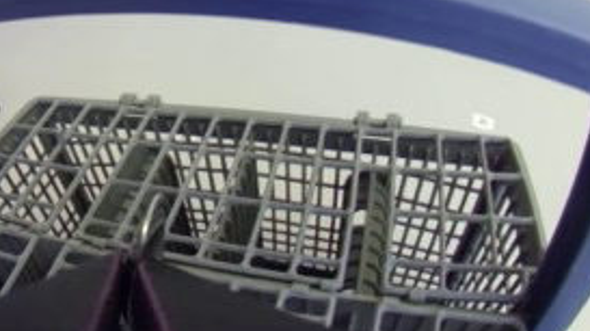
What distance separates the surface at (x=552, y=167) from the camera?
0.331 m
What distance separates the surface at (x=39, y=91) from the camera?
0.412 m
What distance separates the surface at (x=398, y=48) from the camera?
0.436 m
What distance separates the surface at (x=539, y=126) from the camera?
0.361 m
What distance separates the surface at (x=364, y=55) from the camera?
0.429 m
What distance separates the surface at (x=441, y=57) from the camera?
0.424 m
